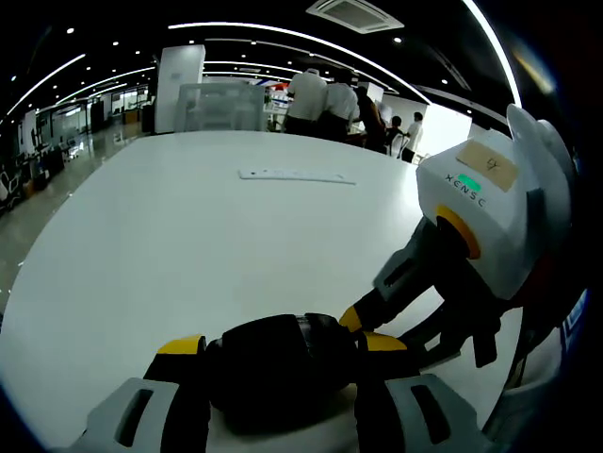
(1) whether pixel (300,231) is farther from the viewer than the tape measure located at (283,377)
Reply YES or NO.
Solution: YES.
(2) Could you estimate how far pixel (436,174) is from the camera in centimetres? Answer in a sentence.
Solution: The distance from the camera to pixel (436,174) comes out to 6.9 cm.
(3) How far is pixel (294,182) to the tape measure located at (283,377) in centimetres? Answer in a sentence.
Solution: The real-world distance between pixel (294,182) and the tape measure located at (283,377) is approximately 39.6 cm.
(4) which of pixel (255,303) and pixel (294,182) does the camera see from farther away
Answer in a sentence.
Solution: Of pixel (255,303) and pixel (294,182), the more remote from the camera is pixel (294,182).
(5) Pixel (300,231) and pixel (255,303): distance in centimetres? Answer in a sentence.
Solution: Taking depth into account, pixel (300,231) and pixel (255,303) are 13.3 cm apart.
